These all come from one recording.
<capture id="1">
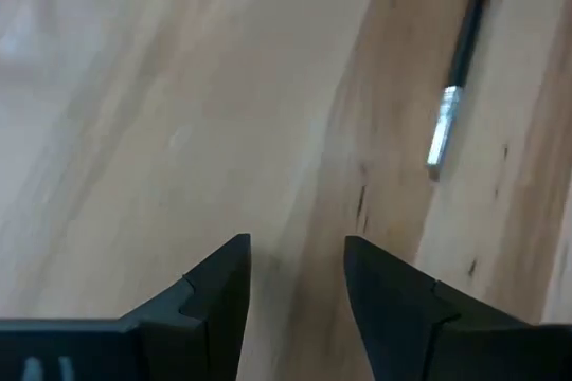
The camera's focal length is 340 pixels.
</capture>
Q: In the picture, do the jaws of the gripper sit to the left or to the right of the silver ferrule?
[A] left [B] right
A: A
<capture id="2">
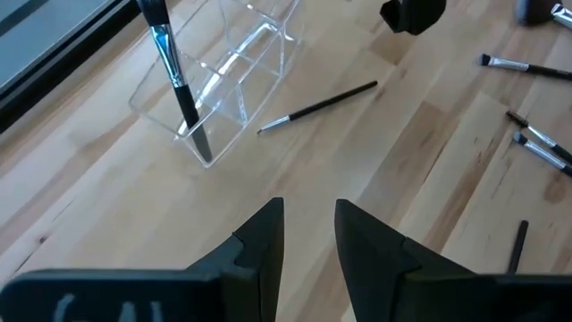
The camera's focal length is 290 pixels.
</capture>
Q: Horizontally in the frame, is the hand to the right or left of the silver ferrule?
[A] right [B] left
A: A
